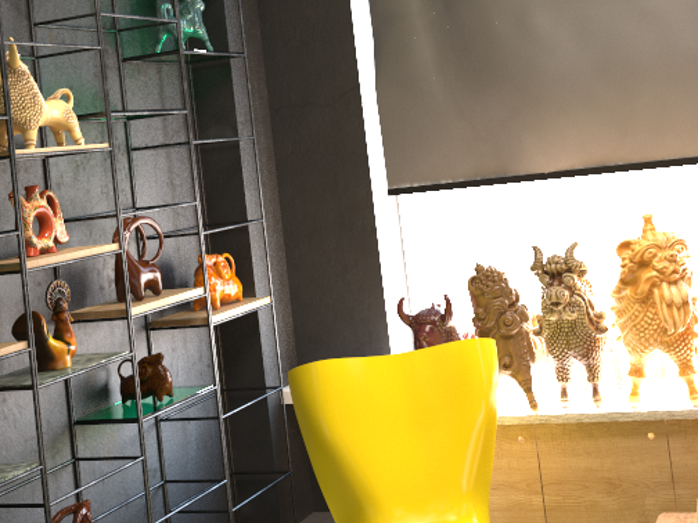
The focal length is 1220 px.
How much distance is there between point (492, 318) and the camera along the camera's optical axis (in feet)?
14.1

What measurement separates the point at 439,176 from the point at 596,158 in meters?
0.66

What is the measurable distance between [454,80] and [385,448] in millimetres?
1775

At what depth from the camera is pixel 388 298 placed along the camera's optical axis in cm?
523

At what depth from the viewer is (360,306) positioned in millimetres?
5243

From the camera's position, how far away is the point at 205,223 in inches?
201

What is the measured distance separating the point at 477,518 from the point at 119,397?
145cm

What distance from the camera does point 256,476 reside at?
520cm

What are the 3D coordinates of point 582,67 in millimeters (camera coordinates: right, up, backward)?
(914, 755, -4712)

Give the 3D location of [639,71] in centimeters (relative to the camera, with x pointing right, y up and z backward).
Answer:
(112, 73, -464)

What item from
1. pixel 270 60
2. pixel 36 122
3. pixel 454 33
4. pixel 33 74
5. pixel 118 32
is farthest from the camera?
pixel 270 60

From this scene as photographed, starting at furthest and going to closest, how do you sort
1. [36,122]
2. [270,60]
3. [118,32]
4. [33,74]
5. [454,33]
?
[270,60]
[454,33]
[118,32]
[33,74]
[36,122]

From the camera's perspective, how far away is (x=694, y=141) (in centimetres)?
460

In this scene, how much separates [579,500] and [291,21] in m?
2.28

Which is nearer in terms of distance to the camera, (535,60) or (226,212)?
(535,60)

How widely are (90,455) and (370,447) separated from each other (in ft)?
3.67

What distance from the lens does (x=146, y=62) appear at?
4.76 metres

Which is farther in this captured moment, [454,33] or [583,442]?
[454,33]

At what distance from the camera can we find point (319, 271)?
5299 mm

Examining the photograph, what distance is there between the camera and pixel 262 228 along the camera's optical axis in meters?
5.18

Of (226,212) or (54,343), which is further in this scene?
(226,212)

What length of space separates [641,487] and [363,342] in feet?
4.72

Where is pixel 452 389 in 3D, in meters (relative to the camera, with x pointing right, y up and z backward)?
(0.31, -0.38, -3.80)
